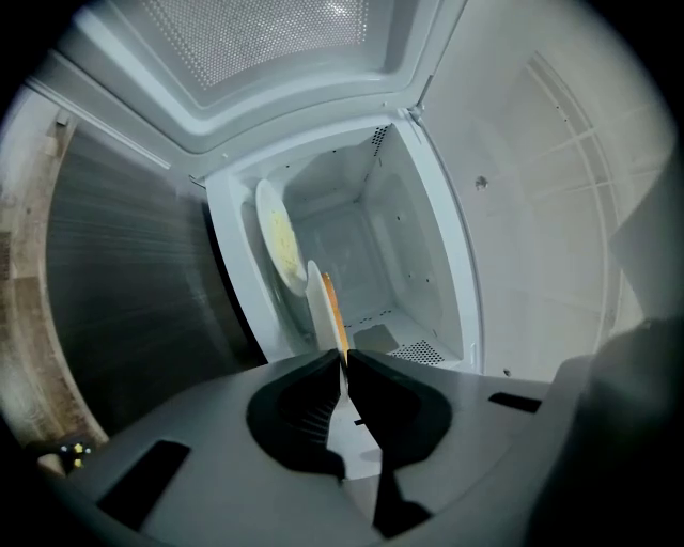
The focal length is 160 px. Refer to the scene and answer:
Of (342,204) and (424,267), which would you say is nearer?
(424,267)

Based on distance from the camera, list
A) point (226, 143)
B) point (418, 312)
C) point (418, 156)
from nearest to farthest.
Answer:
point (226, 143)
point (418, 156)
point (418, 312)

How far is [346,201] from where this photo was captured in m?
0.357

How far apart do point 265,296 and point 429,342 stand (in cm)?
22.8

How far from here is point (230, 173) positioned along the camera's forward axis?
0.125m

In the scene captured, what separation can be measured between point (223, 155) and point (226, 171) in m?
0.021

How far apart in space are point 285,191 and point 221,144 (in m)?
0.154

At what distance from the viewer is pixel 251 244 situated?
141 millimetres

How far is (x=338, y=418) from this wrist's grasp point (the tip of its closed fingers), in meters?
0.126

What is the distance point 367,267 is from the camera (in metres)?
0.393

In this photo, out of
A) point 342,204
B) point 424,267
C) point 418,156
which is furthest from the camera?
point 342,204

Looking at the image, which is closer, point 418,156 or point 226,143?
point 226,143

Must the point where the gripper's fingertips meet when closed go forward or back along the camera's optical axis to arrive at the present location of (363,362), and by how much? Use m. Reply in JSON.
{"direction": "back", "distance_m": 0.027}

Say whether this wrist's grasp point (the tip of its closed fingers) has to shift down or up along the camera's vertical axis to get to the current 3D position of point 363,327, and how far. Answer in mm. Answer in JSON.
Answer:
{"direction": "down", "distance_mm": 66}

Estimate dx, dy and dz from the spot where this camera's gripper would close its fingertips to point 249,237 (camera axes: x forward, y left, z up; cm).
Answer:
(3.0, 9.5, 8.7)

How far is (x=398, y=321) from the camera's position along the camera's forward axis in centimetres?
31.5

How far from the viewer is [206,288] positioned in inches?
4.90

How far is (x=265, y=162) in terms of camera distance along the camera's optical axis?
0.439ft

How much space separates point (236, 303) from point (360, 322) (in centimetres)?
27.8

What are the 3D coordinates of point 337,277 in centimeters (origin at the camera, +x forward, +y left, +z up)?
(39.4, 1.0, -1.0)

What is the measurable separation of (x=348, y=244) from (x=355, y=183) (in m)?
0.145

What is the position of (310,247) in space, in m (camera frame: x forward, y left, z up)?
(0.386, 0.075, 0.063)

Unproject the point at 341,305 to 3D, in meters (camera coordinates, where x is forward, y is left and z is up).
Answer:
(0.397, -0.001, -0.079)

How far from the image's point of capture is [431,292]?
225 mm

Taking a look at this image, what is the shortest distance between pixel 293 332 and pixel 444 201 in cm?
20.3

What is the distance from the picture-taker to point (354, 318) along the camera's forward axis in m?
0.394
